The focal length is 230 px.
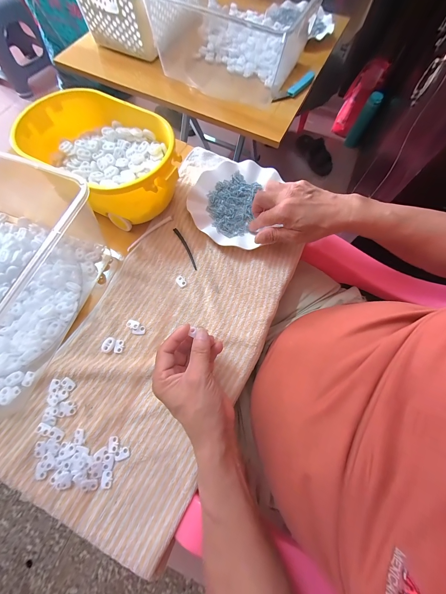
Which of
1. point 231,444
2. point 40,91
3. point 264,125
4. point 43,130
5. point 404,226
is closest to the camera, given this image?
point 231,444

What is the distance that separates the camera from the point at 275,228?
0.35m

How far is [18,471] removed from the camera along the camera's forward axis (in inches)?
11.21

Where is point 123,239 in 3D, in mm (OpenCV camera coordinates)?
(-195, -113, 457)

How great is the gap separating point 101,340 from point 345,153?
4.806 ft

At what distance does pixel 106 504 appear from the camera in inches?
10.89

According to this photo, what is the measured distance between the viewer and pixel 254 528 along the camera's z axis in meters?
0.24

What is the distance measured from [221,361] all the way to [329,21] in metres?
0.99

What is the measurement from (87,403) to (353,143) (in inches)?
61.89

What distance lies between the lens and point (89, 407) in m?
0.31

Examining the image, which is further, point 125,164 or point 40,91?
point 40,91

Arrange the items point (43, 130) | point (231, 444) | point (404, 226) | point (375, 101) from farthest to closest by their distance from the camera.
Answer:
point (375, 101), point (43, 130), point (404, 226), point (231, 444)

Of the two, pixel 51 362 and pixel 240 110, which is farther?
pixel 240 110

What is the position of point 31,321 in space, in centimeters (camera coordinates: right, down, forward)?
(-27.3, 3.4, 33.0)

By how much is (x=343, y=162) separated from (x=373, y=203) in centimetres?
115.3

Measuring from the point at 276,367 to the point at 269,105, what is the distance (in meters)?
0.59

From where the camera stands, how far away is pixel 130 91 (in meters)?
0.56

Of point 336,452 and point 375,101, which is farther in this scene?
point 375,101

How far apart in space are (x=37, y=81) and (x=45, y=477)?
1913 millimetres

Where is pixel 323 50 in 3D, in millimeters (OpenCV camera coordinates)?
(283, -691, 652)

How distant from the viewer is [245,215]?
0.41m

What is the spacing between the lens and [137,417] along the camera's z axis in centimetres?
30.7

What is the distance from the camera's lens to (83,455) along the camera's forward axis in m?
0.29
